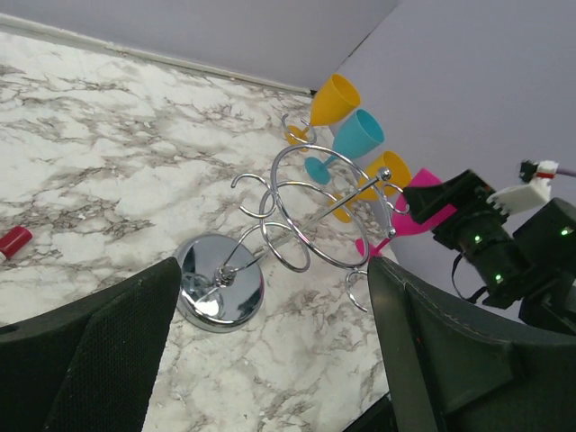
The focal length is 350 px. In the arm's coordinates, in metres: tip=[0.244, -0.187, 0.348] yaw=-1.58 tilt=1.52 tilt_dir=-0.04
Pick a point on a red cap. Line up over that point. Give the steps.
Red cap: pixel (19, 236)
Where the gripper would land: (93, 393)
Offset right in the image ≈ -0.121 m
Offset up in the image ≈ 0.138 m
Image right, in the arm's axes = (cos(yaw), sin(yaw)) = (cos(-1.58), sin(-1.58)) = (-0.009, -1.000)
Image up, in the arm's axes = (-sin(yaw), cos(yaw)) = (1.000, -0.009)
Move = offset right · image right + offset up · image up = -0.121 · (-0.009, -1.000) + 0.138 · (1.000, -0.009) = (0.139, 0.120) m
New position = tip + move = (0.244, -0.187) + (0.139, 0.120) = (0.383, -0.067) m
Distance to move = √(0.139² + 0.120²) = 0.184 m
Lined up to begin with (within 0.02 m)? 0.184 ≥ 0.02, so no
